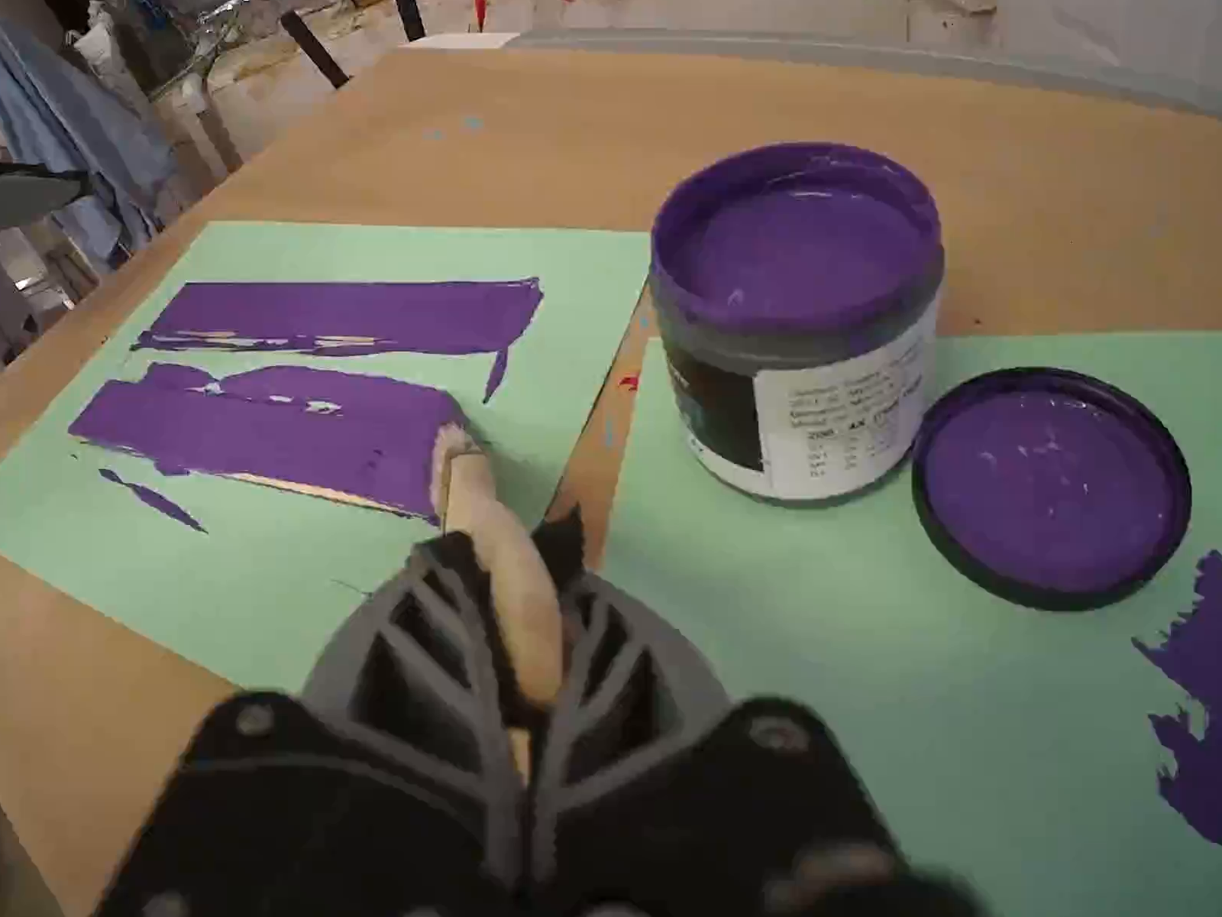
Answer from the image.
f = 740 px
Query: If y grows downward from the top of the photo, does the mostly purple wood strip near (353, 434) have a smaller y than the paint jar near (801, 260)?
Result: no
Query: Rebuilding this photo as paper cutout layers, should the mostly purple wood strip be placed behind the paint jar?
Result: yes
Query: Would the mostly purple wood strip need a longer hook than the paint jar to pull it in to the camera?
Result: yes
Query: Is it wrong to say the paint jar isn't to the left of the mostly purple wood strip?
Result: no
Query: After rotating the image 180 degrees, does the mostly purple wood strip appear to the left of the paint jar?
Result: no
